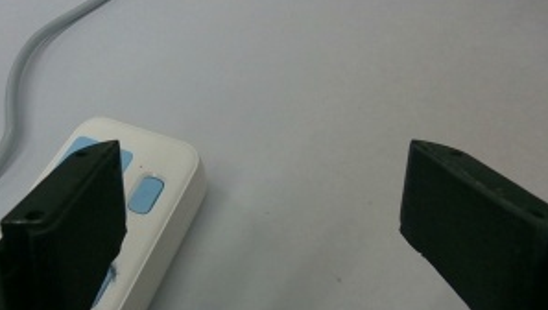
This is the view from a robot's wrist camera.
From where the picture was taken, the power strip @ (146, 220) is about 16.9 centimetres away.
The point at (534, 281) appears at a camera distance of 7.2 centimetres.
In terms of distance to the camera, between the point at (360, 37) and the point at (189, 229) the larger belongs to the point at (360, 37).
Of the two, the point at (189, 67) and the point at (189, 207), the one nearest the camera is the point at (189, 207).
The power strip @ (146, 220) and the point at (360, 37) are 19.0 centimetres apart.
Straight-line distance, the point at (189, 229) to the point at (189, 207): 1.7 centimetres.
From the lens, the point at (395, 286) is about 18.5 centimetres away.
The depth of the point at (15, 102) is 24.2 centimetres.
